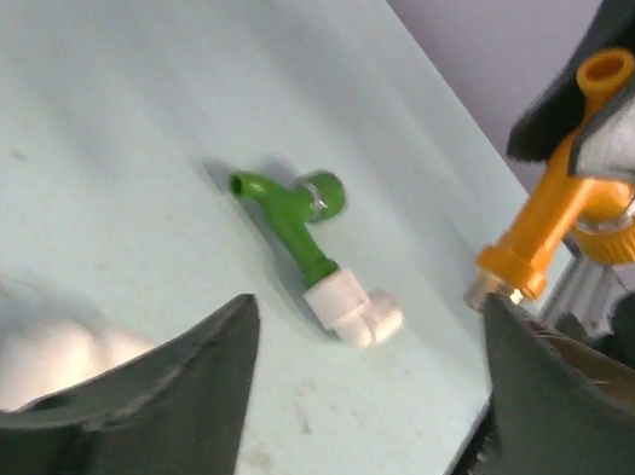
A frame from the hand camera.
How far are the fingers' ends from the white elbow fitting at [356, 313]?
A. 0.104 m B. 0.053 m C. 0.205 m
C
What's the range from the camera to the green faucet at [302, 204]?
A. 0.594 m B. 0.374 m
B
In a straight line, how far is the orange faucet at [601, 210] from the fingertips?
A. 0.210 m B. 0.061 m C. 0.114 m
C
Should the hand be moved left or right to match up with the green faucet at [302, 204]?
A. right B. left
B
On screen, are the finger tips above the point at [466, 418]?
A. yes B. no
A
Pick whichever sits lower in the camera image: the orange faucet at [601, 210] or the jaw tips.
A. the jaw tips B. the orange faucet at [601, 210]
A
